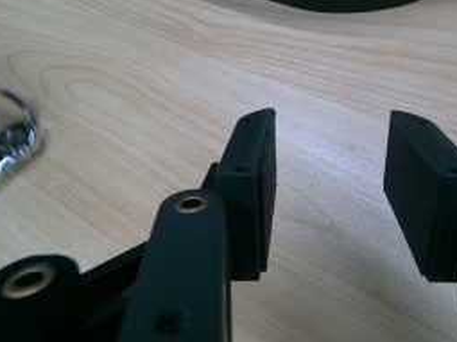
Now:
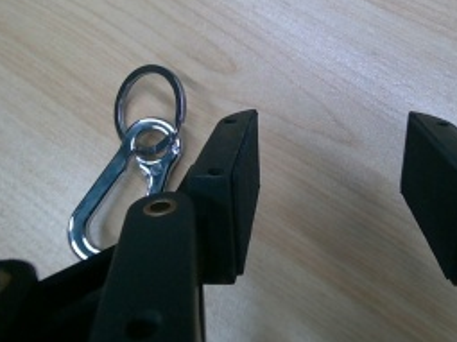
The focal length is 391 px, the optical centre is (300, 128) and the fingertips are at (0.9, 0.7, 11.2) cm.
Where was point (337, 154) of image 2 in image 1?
[320, 242]
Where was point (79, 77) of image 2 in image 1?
[89, 185]
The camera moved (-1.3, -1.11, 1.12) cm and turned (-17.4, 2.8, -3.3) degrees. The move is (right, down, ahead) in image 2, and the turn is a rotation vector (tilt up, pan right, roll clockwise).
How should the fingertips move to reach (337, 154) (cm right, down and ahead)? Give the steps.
Match in image 1: (320, 242)
Lens distortion: small
Corrected for the turn = (320, 242) rotated by (17.4, -2.8, 3.3) degrees = (297, 121)
Shift in x = 297 - 337 = -40 px
Pixels from centre = 297 - 300 = -3 px
Depth = (focal length * move right - pixels from centre * move ahead) / shift = (391 * (-1.3) - (-3) * 1.12) / (-40) = (-508.3 - (-3.36)) / (-40) = -504.94 / (-40) = 12.6 cm
Right of the camera = (x - centre x) * depth / focal length = (337 - 300) * 12.6 / 391 = 1.2 cm
Down from the camera = (y - centre y) * depth / focal length = (154 - 128) * 12.6 / 391 = 0.8 cm
Offset = (right, down, depth) - fingertips = (1.2, 0.8, 12.6) - (0.9, 0.7, 11.2) = (0.3, 0.1, 1.4) cm
Between the fingers? maybe
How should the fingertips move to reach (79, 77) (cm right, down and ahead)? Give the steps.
Match in image 1: (89, 185)
Lens distortion: small
Corrected for the turn = (89, 185) rotated by (17.4, -2.8, 3.3) degrees = (62, 52)
Shift in y = 52 - 77 = -25 px
Pixels from centre = 52 - 128 = -76 px
Depth = (focal length * move down - pixels from centre * move ahead) / shift = (391 * (-1.11) - (-76) * 1.12) / (-25) = (-434.01 - (-85.12)) / (-25) = -348.89 / (-25) = 14.0 cm
Right of the camera = (x - centre x) * depth / focal length = (79 - 300) * 14.0 / 391 = -7.9 cm
Down from the camera = (y - centre y) * depth / focal length = (77 - 128) * 14.0 / 391 = -1.8 cm
Offset = (right, down, depth) - fingertips = (-7.9, -1.8, 14.0) - (0.9, 0.7, 11.2) = (-8.8, -2.5, 2.8) cm
Between the fingers? no
